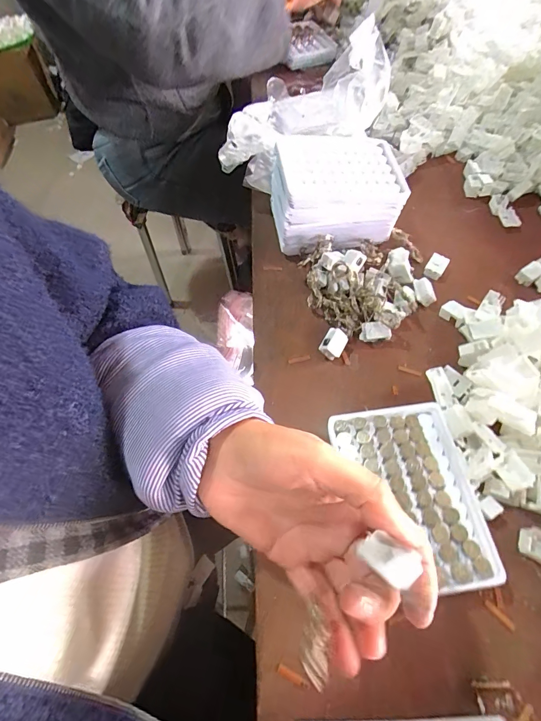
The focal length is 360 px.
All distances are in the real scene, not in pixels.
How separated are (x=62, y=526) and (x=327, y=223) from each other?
363 millimetres

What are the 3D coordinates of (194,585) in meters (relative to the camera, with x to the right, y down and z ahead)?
(-0.088, 0.261, 0.411)

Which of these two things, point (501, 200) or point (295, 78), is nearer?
point (501, 200)

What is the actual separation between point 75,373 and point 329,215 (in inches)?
11.74

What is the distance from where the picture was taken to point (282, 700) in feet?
0.754

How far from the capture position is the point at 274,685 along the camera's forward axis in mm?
234

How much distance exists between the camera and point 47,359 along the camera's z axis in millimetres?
202

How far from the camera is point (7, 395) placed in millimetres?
186

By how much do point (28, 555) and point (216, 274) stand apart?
4.540 feet

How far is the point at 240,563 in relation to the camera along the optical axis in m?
0.902

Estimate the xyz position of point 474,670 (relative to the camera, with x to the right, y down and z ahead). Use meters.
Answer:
(0.133, 0.203, 0.233)

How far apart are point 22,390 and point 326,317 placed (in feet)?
0.912

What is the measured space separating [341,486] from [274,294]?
25.9 centimetres

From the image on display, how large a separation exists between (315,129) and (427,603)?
473 mm

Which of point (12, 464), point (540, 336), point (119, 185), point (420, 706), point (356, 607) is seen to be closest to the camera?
point (356, 607)

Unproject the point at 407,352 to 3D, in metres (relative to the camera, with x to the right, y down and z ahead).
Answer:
(0.138, -0.008, 0.358)

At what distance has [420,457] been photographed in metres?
0.279

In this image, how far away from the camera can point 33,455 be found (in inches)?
7.74

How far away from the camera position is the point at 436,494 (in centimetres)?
26.5

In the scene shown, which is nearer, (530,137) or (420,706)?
(420,706)

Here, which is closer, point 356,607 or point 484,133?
point 356,607

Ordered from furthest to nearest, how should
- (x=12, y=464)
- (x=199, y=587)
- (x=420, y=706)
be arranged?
(x=199, y=587)
(x=420, y=706)
(x=12, y=464)

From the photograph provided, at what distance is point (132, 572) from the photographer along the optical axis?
29.4cm
